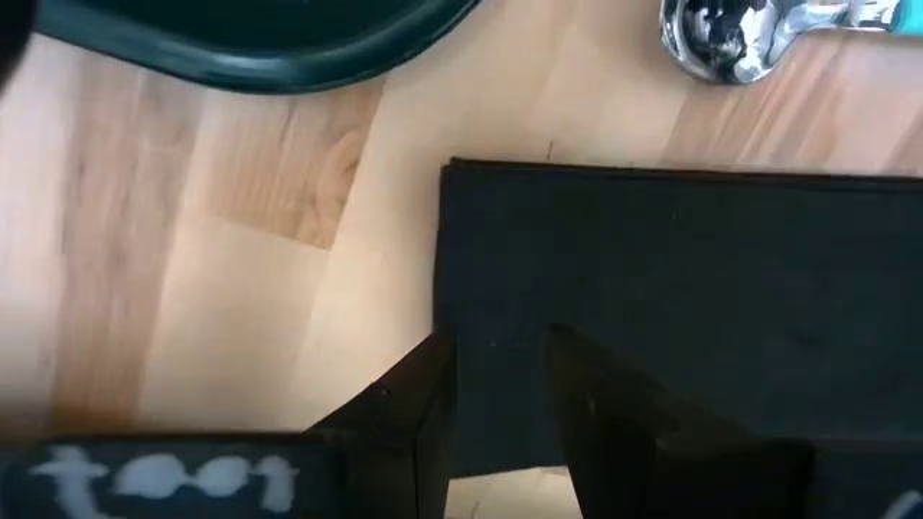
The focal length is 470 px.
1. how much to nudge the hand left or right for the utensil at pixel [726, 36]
Right by 6.7cm
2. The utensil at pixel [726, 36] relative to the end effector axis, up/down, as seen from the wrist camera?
Up by 7.2cm
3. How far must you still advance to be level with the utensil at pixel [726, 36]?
Around 5.5cm
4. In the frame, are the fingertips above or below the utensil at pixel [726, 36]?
Below
